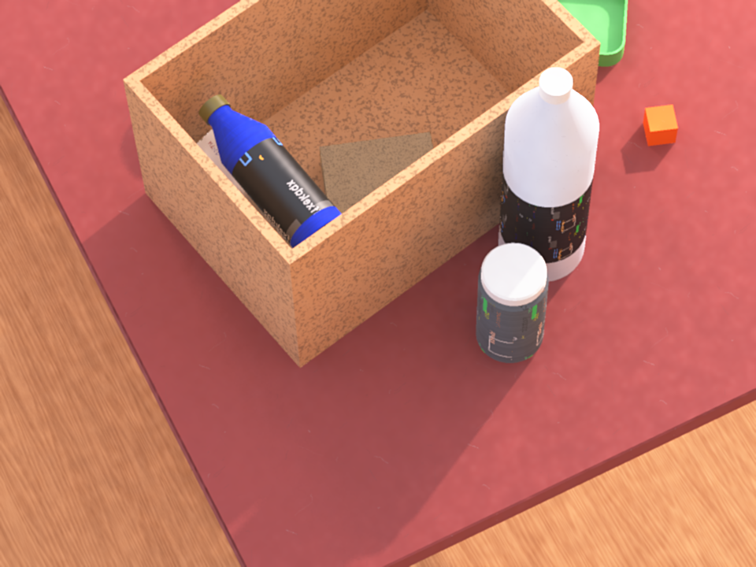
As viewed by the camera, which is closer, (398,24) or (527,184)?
(527,184)

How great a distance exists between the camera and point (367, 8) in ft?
8.479

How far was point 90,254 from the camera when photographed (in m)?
2.547

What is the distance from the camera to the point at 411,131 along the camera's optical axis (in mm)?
2606

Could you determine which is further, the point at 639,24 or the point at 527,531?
the point at 527,531

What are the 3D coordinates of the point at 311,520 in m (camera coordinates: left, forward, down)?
(0.064, 2.409, 0.229)

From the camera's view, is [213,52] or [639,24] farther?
[639,24]

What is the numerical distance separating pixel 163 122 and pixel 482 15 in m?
0.390

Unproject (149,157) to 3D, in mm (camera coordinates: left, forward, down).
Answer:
(228, 2479, -126)

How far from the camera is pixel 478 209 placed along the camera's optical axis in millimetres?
2493

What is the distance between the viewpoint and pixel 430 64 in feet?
8.674

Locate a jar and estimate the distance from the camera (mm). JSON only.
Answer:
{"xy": [511, 302], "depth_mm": 2366}

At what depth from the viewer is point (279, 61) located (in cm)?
254.0

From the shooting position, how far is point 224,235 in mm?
2418

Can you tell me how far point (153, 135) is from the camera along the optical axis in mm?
2416

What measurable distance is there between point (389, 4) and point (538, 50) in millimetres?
196

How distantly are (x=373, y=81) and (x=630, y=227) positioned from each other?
0.318m

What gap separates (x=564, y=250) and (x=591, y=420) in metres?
0.170
